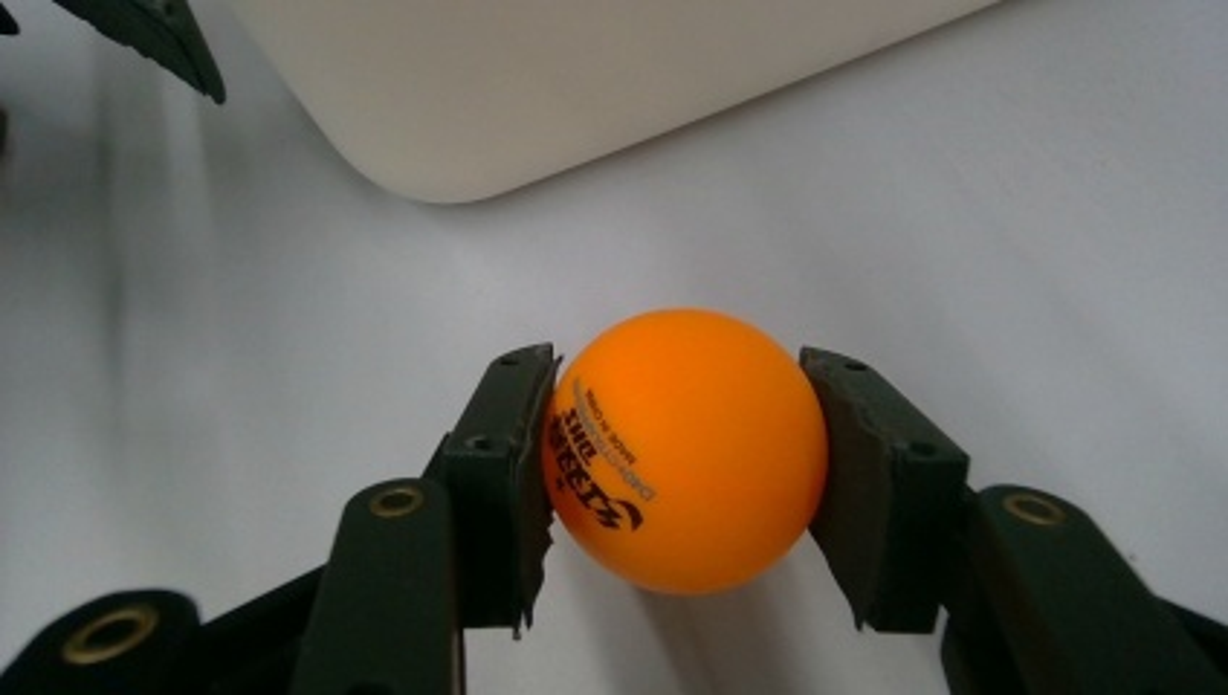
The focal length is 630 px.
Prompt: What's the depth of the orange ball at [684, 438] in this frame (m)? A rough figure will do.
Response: 0.06 m

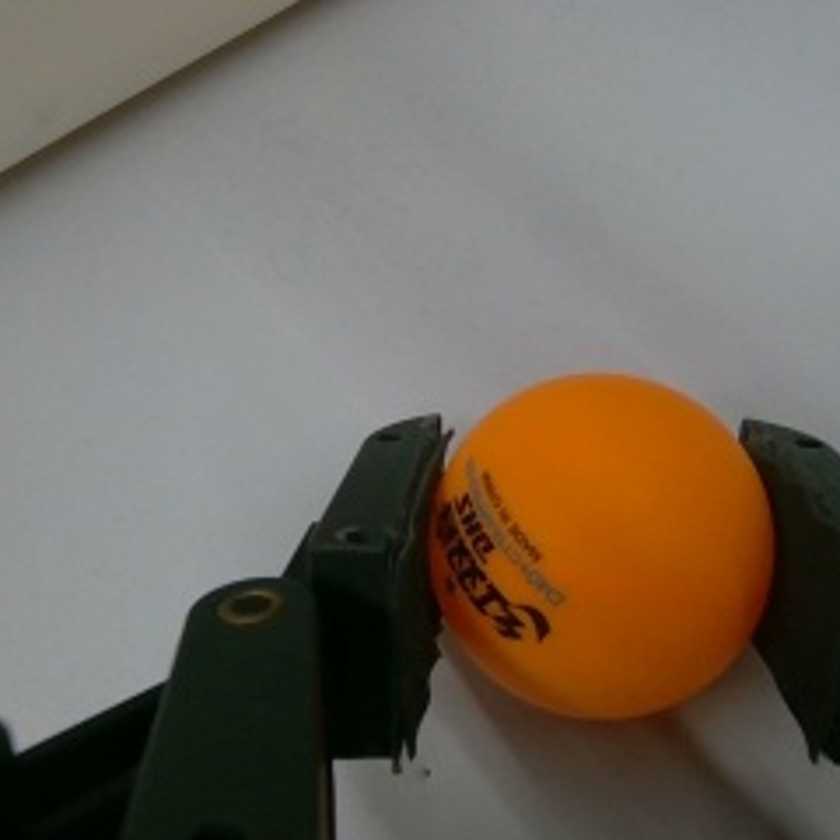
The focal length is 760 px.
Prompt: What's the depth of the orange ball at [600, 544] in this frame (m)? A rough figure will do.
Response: 0.06 m

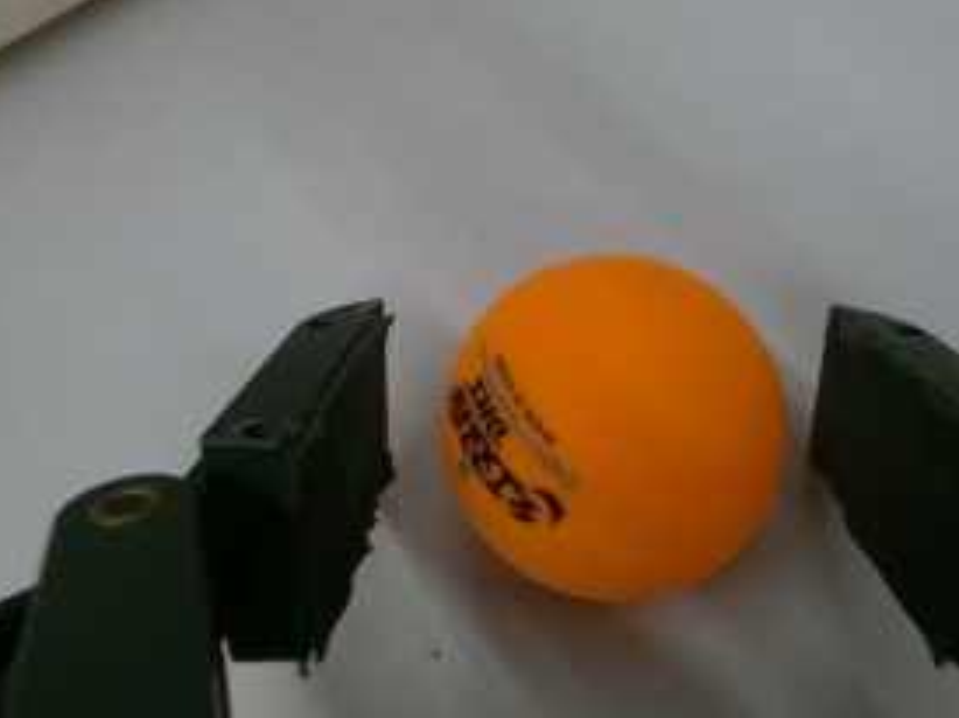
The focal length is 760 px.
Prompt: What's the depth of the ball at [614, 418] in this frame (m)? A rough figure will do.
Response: 0.08 m

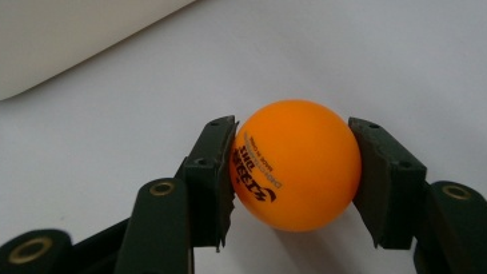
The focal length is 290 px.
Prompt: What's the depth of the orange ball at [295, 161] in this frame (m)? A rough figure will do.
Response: 0.06 m

